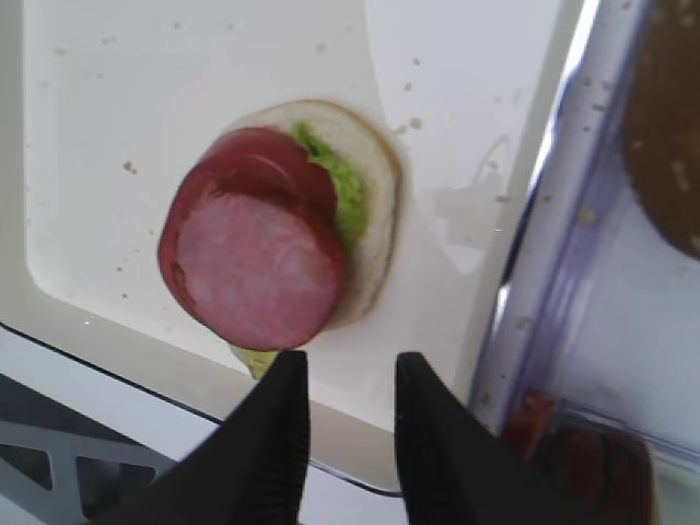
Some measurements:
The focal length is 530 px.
Input: what is distance of the spot at pixel <537, 177> to the camera
(A) 16 centimetres (B) 11 centimetres (C) 23 centimetres (D) 7 centimetres
Output: A
Input: Distance from camera: which is greater, the spot at pixel <288, 386> or the spot at pixel <44, 217>?
(A) the spot at pixel <288, 386> (B) the spot at pixel <44, 217>
Output: B
Input: The spot at pixel <549, 282> closer than the spot at pixel <426, 415>?
(A) No (B) Yes
Output: A
Input: I'd like to know the distance between the spot at pixel <426, 415> and the spot at pixel <573, 108>.
(A) 6 centimetres (B) 12 centimetres
Output: B
Input: is the spot at pixel <573, 108> further away than 30 centimetres from cam
(A) Yes (B) No
Output: B
Input: How far away does the spot at pixel <497, 292> sit from the point where this was shot?
(A) 9 centimetres (B) 19 centimetres
Output: B
Input: Find the real distance, not the image one, between the spot at pixel <537, 177> and the spot at pixel <497, 292>.
(A) 9 centimetres (B) 5 centimetres (C) 3 centimetres
Output: B
